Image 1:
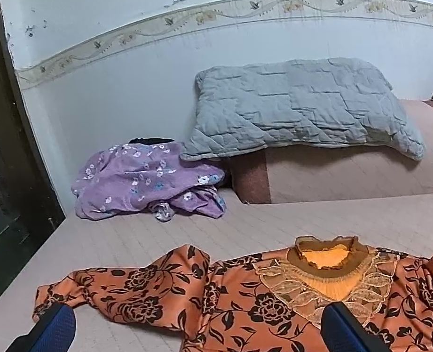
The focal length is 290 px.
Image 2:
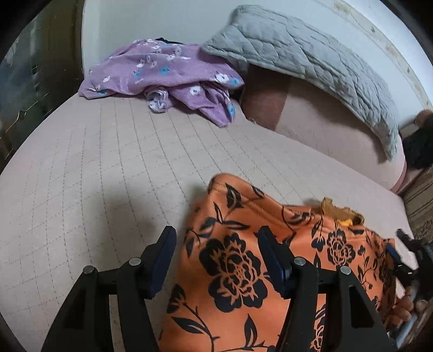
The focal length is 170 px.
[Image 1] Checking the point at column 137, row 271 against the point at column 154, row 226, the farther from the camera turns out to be the point at column 154, row 226.
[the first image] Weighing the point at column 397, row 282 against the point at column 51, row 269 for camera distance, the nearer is the point at column 397, row 282.
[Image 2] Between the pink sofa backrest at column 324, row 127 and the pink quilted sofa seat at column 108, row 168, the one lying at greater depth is the pink sofa backrest.
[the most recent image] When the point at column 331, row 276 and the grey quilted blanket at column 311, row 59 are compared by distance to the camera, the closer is the point at column 331, row 276.
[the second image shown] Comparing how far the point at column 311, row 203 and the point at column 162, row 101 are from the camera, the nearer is the point at column 311, row 203.
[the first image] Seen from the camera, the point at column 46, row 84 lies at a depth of 106 centimetres.
